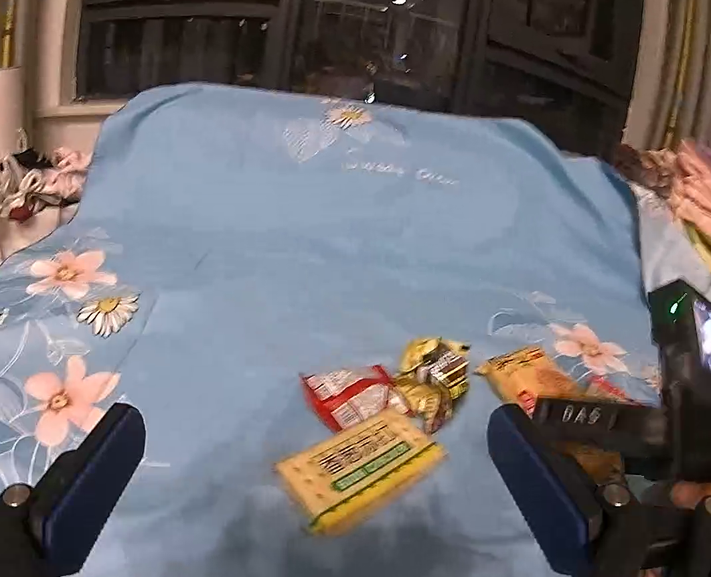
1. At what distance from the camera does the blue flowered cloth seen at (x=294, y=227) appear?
Maybe 21.4 in.
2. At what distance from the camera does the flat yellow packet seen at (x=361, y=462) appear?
Maybe 9.4 in.
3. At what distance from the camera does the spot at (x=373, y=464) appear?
Maybe 9.4 in.
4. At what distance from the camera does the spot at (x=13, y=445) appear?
Maybe 7.2 in.
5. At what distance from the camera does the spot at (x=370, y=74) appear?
Maybe 44.1 in.
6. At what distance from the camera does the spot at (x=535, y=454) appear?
Maybe 3.3 in.
